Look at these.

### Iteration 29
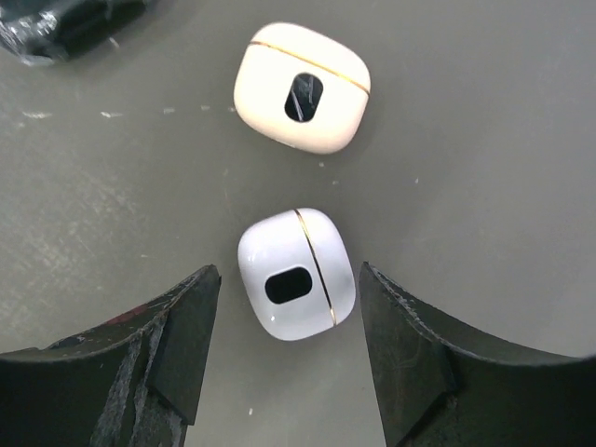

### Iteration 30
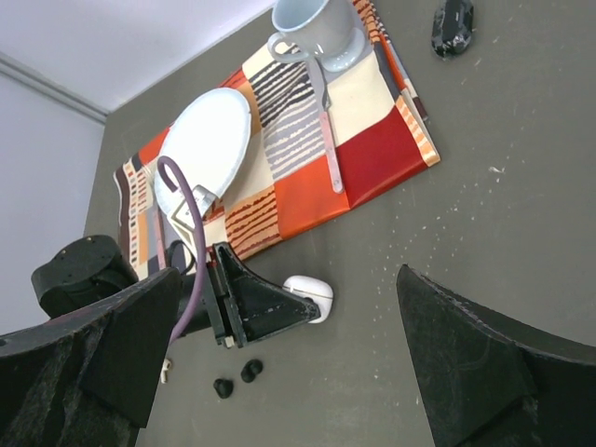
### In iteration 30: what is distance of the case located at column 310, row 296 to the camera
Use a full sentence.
The distance from the camera to the case located at column 310, row 296 is 380 millimeters.

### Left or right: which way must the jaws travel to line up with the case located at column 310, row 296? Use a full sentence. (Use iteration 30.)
With the gripper as reference, the case located at column 310, row 296 sits to the right.

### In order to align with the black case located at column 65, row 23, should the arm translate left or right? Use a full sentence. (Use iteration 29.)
In the photo, the black case located at column 65, row 23 is found to the left of the gripper.

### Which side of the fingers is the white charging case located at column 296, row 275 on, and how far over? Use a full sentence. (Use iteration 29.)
With respect to the gripper tips, the lateral displacement of the white charging case located at column 296, row 275 is 3 millimeters right.

